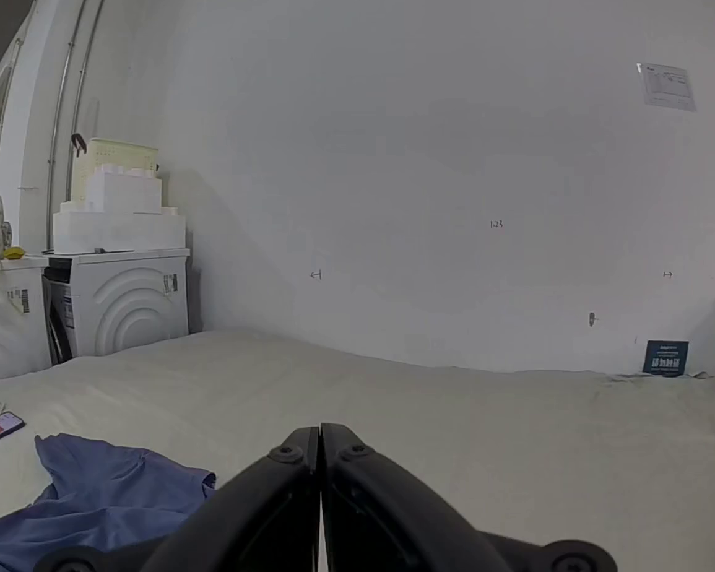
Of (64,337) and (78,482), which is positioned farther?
(64,337)

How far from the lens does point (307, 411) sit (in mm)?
758

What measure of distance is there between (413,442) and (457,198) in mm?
778

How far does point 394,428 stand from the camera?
0.696 metres

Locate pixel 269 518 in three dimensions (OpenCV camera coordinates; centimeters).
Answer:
(-1.8, 5.0, 6.4)

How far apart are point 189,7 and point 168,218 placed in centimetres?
134.4

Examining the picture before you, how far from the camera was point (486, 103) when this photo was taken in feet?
3.359

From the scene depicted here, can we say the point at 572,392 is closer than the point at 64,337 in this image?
Yes

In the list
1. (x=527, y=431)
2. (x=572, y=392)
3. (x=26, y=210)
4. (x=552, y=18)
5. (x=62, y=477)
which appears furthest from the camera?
(x=26, y=210)

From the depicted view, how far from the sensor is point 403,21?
3.529 feet

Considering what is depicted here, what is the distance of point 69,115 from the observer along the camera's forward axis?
139.6cm

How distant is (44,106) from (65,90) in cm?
17.3

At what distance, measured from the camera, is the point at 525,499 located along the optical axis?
44.8 cm

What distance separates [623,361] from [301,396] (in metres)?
1.022

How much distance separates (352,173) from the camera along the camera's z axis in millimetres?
1229

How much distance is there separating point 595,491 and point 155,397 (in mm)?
918

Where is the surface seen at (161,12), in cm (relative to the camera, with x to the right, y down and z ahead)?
(-121.3, -176.1, 155.3)

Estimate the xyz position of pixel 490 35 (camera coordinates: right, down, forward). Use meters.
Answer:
(0.485, -0.863, 0.974)

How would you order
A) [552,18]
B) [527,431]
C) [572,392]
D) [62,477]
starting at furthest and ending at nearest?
[552,18] > [572,392] > [527,431] > [62,477]

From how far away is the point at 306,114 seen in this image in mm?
1269

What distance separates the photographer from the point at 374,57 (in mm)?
1139

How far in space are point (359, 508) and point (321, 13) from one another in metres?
1.639
